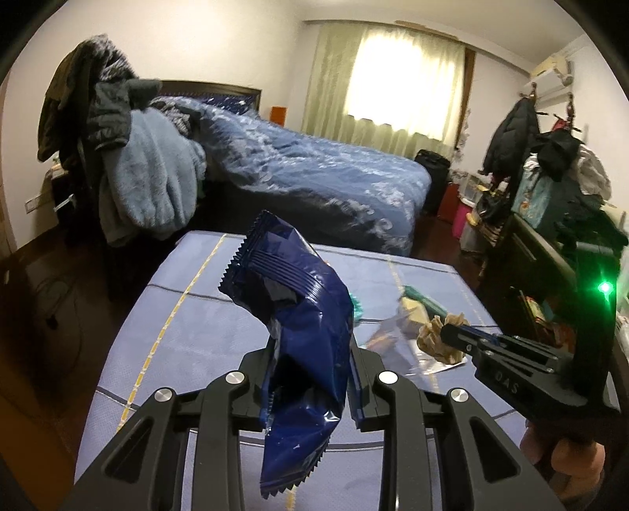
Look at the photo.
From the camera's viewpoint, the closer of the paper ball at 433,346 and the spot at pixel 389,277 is the paper ball at 433,346.
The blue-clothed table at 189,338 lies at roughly nine inches from the camera.
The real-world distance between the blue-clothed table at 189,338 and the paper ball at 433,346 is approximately ten inches.
